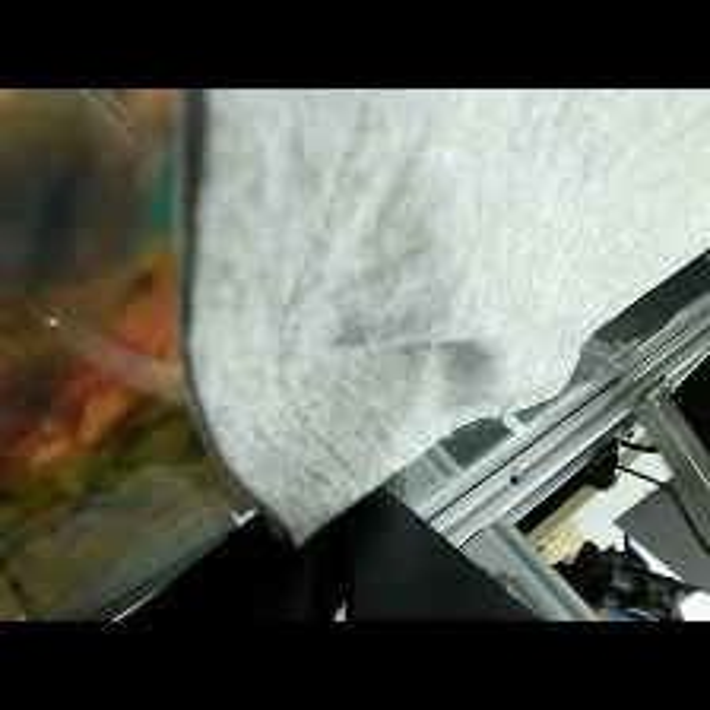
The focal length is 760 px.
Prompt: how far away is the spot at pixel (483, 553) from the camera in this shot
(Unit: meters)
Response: About 0.422m from the camera.

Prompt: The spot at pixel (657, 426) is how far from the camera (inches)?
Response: About 20.1in from the camera.

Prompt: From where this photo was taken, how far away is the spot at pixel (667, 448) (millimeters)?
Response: The spot at pixel (667, 448) sits about 507mm away.

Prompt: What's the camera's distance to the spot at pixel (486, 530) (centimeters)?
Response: Looks like 42.4cm.

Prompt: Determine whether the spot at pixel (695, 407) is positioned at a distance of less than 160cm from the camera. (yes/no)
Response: yes

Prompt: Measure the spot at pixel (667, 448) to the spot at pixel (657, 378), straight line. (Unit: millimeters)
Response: ~52mm

